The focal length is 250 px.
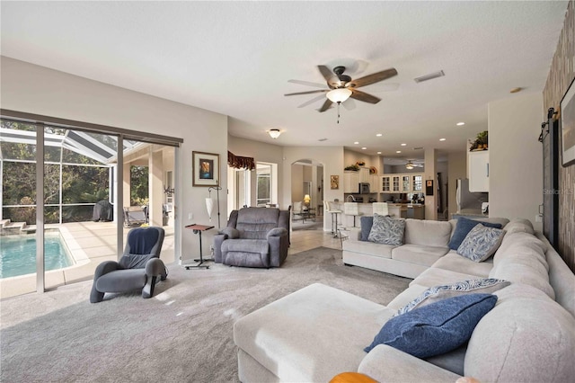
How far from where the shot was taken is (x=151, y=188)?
455cm

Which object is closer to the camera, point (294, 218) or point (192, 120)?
point (192, 120)

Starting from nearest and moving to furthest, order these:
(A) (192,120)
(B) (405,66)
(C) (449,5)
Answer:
1. (C) (449,5)
2. (B) (405,66)
3. (A) (192,120)

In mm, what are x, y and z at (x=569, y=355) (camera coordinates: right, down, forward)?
(812, 473, 730)

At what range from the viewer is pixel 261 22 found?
228cm

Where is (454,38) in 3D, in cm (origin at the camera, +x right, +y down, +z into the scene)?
(165, -151, 250)

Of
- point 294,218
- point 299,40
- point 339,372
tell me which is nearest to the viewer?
point 339,372

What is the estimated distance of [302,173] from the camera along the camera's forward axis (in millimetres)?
12922

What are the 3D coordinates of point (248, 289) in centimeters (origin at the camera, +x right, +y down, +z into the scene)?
(-51, 129, 333)

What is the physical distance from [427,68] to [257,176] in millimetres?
6039

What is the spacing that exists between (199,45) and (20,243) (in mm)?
3397

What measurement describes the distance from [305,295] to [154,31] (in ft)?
9.11

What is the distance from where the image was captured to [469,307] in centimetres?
107

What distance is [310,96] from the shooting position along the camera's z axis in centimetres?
407

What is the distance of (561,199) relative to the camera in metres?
2.50

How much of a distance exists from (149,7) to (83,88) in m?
2.15

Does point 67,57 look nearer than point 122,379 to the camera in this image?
No

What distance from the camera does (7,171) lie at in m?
3.17

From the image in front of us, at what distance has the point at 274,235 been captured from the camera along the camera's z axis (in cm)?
434

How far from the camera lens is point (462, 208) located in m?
6.41

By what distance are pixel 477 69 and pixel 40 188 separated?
18.8ft

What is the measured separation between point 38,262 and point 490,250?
554 cm

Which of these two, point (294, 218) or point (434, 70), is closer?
point (434, 70)
